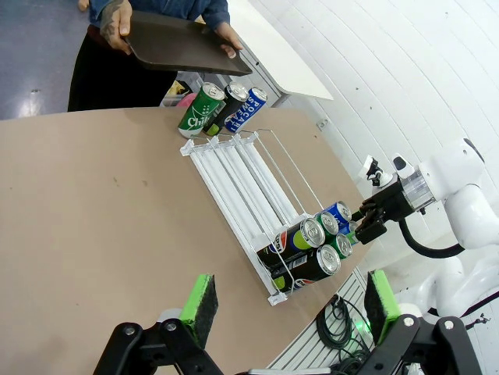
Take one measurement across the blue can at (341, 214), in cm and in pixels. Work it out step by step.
Real size ≈ 5.2 cm
Edge pixels: (332, 204), (348, 222)
Apparent size = √((348 − 332)² + (222 − 204)²) = 24 px
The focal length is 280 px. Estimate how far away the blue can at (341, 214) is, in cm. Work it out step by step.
Distance = focal length × real size ÷ apparent size = 280 × 5.2 ÷ 24 = 60.7 cm
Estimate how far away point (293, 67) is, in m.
1.45
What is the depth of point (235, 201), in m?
0.60
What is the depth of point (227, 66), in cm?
65.1
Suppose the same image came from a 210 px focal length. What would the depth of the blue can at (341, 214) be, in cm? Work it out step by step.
Distance = focal length × real size ÷ apparent size = 210 × 5.2 ÷ 24 = 45.5 cm
